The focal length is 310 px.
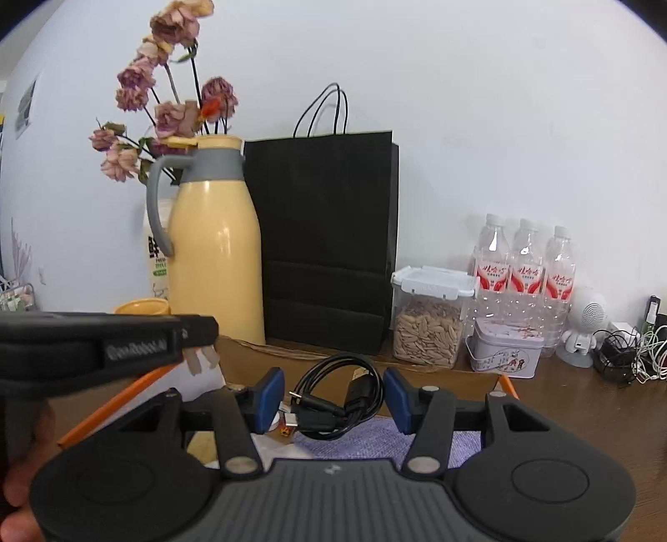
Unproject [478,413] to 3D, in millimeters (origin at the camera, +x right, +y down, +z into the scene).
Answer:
(45, 36, 86)

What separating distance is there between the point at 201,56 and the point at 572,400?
989mm

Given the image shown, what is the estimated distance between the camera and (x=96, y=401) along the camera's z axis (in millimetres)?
289

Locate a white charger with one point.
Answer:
(623, 333)

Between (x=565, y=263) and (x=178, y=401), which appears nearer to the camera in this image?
(x=178, y=401)

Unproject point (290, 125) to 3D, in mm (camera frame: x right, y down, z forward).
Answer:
(-82, -332, 516)

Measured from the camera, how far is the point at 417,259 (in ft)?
1.722

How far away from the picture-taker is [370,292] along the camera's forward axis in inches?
17.51

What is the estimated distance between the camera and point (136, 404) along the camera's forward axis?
22.0 centimetres

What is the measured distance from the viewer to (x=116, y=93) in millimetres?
371

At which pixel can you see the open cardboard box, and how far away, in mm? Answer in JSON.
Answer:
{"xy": [459, 377], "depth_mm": 282}

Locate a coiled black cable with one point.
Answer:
(334, 396)

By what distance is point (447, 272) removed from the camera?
1.522 ft

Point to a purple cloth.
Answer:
[375,442]

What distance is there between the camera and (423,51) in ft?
1.326

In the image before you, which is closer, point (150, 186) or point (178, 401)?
point (178, 401)

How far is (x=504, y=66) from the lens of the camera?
0.368 metres

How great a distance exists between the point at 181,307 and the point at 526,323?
521mm

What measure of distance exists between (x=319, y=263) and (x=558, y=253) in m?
0.399

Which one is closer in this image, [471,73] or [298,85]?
[471,73]

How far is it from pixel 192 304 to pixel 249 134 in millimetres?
380
